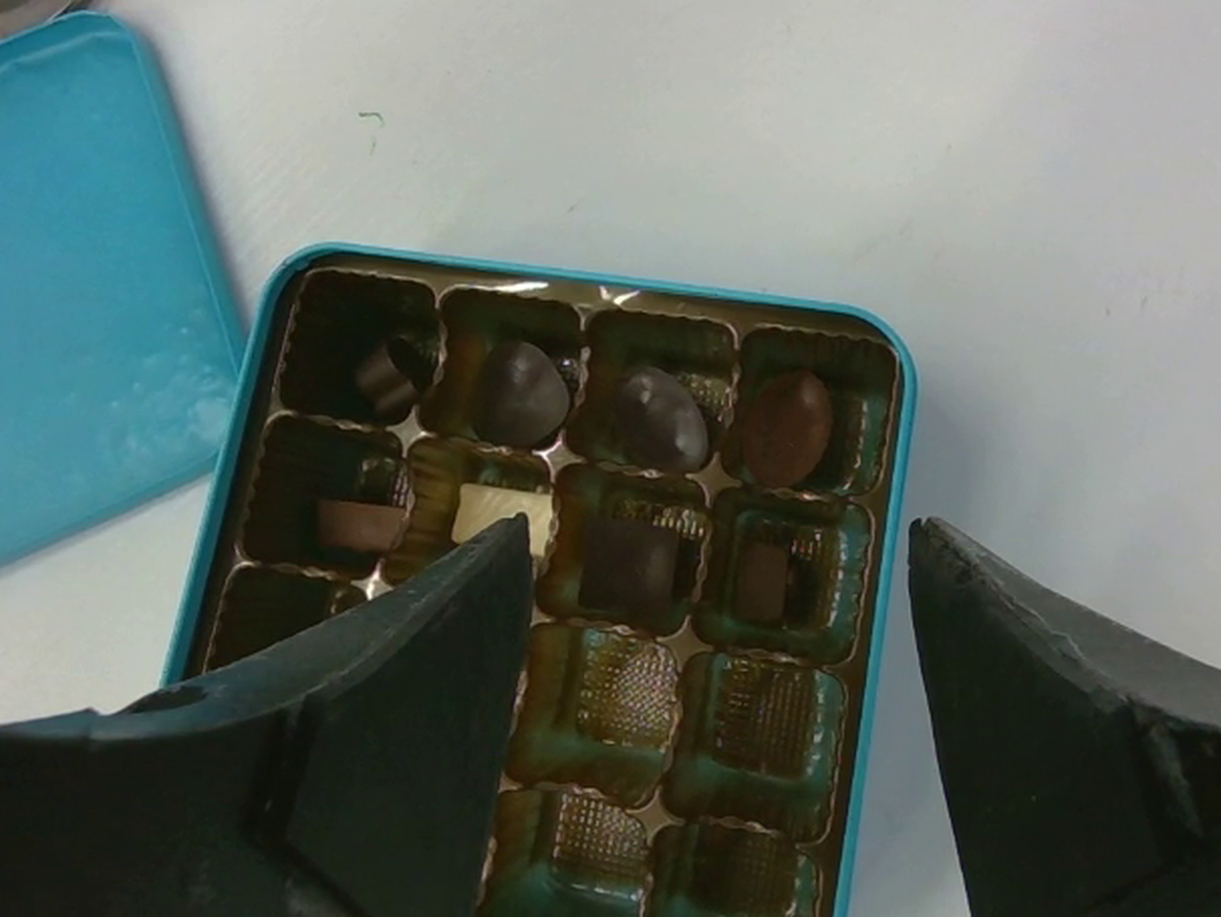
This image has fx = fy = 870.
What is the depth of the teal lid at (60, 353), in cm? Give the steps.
Actual size ≈ 19.6 cm
Edges: (60, 19), (60, 537)
Apparent size = 537 - 19 = 518 px
Depth = focal length * actual size / apparent size = 870 * 19.6 / 518 = 32.9 cm
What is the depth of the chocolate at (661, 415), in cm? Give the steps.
Actual size ≈ 2.8 cm
Edges: (661, 371), (661, 468)
Apparent size = 468 - 371 = 97 px
Depth = focal length * actual size / apparent size = 870 * 2.8 / 97 = 25.1 cm
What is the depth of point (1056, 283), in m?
0.277
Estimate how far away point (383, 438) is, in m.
0.253
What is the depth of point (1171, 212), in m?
0.278
